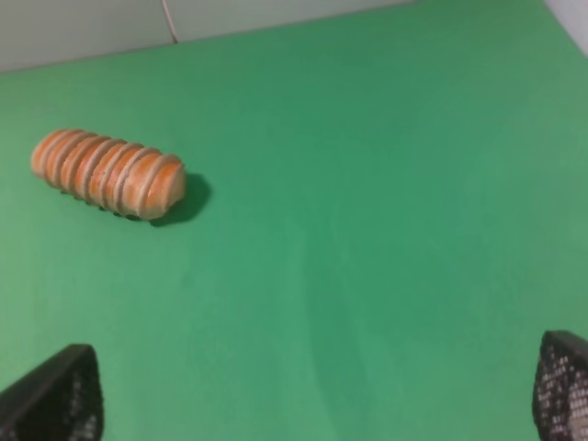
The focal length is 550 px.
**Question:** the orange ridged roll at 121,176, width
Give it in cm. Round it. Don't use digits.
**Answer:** Six centimetres

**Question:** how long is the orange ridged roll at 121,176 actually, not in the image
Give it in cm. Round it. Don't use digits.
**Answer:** Fourteen centimetres

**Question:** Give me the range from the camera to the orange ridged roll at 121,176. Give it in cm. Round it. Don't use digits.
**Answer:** Forty-four centimetres

